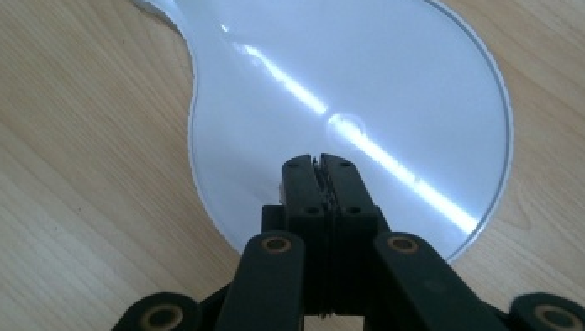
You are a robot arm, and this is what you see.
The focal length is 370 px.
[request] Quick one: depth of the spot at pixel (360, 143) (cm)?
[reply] 19.4
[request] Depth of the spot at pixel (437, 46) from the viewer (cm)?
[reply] 19.3
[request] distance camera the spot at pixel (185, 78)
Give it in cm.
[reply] 20.9
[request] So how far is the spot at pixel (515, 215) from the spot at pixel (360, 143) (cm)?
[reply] 9.3
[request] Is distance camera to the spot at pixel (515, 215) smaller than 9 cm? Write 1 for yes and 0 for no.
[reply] 0
